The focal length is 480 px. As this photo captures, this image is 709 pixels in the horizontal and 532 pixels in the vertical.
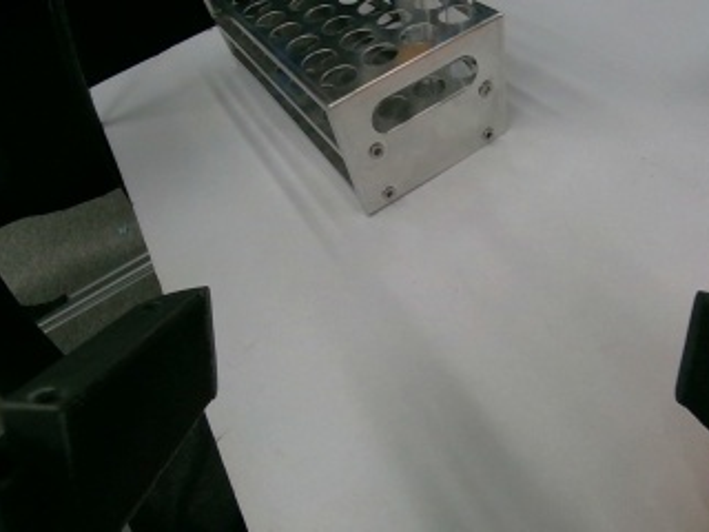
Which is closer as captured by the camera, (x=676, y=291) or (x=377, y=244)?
(x=676, y=291)

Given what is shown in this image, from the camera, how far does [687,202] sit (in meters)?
0.219

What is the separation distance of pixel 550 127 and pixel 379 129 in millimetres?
110

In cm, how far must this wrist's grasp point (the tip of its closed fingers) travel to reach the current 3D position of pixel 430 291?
12.4

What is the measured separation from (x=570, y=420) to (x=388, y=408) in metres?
0.073

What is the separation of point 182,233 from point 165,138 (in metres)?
0.116

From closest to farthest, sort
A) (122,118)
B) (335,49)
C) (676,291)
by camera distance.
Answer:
(676,291) < (335,49) < (122,118)

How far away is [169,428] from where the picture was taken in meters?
0.080

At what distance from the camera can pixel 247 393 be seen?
23.0 cm

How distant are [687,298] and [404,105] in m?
0.161

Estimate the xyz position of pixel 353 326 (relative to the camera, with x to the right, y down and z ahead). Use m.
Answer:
(0.000, 0.030, 0.235)

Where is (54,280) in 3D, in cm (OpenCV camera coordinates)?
(-84.9, 4.1, 143.6)

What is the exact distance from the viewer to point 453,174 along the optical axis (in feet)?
0.910

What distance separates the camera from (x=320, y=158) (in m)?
0.320

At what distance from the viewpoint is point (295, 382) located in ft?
0.740

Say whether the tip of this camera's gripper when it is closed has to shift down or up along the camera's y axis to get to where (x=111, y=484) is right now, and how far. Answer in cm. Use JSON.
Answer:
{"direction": "down", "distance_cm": 2.1}

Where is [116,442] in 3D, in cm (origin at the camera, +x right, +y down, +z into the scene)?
(-3.2, 2.4, 6.8)

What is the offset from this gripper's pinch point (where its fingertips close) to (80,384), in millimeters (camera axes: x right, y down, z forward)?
(-53, 6, -47)

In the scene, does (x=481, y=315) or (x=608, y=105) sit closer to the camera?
(x=481, y=315)

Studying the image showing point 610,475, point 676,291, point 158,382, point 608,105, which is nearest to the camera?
point 158,382

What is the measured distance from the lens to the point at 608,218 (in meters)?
0.228

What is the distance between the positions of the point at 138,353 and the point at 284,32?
9.92 inches

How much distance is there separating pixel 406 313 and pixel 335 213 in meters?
0.084

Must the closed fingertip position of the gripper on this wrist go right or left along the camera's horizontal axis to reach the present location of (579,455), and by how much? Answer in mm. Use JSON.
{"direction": "right", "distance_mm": 65}

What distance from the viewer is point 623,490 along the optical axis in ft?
0.524

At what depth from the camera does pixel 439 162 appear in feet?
0.899

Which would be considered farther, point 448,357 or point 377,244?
point 377,244
